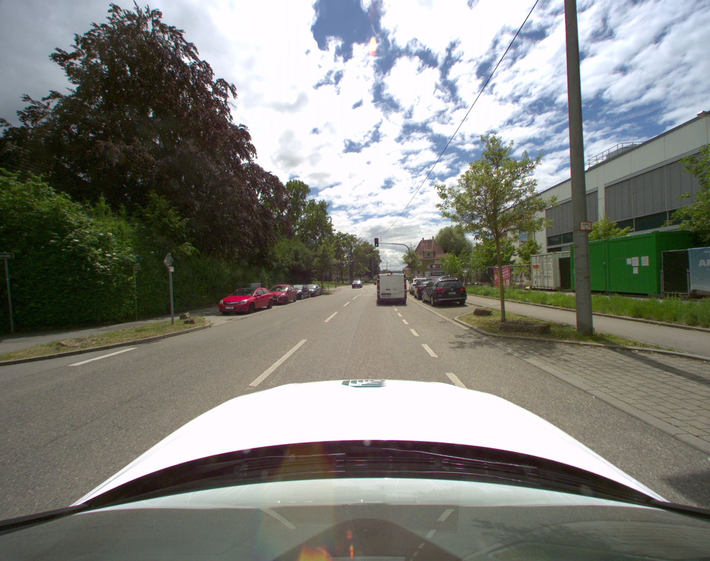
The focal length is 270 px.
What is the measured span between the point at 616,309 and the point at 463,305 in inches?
250

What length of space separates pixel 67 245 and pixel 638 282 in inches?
982

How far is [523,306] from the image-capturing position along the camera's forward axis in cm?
1169

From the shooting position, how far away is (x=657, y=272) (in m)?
11.9

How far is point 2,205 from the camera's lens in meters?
10.3

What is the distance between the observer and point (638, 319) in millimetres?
7183

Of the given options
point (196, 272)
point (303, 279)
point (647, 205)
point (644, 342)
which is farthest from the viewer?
point (303, 279)

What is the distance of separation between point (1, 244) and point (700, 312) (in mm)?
21090

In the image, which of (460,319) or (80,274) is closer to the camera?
(460,319)

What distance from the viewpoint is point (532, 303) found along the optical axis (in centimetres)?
1191

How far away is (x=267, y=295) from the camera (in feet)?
55.9

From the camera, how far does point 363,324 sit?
9146 mm

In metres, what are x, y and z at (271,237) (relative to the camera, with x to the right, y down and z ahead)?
(-9.34, -4.36, 28.09)

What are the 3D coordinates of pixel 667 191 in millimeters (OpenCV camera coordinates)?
(22555, -6352, 19503)

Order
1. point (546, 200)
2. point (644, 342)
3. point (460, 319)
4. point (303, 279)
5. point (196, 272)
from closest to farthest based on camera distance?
point (644, 342), point (546, 200), point (460, 319), point (196, 272), point (303, 279)

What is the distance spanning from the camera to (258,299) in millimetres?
15575

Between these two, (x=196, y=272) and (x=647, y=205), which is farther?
(x=647, y=205)

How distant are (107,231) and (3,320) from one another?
4382 millimetres

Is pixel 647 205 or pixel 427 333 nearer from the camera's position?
pixel 427 333

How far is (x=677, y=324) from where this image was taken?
630cm

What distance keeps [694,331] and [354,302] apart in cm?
1486

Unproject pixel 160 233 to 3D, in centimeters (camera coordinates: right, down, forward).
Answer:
(-1077, -241, 1432)

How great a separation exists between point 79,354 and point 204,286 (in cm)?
1106
